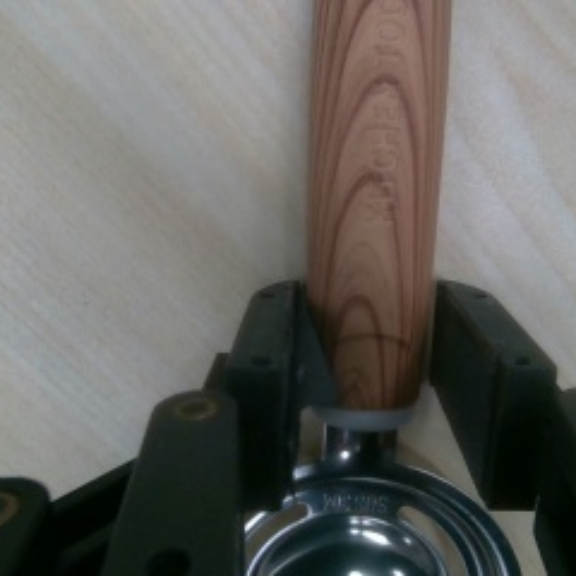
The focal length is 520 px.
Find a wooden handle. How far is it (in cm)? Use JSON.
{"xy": [380, 37], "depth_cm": 7.6}
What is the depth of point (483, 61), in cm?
10.6
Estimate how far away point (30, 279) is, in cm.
11.2
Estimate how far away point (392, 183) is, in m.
0.081
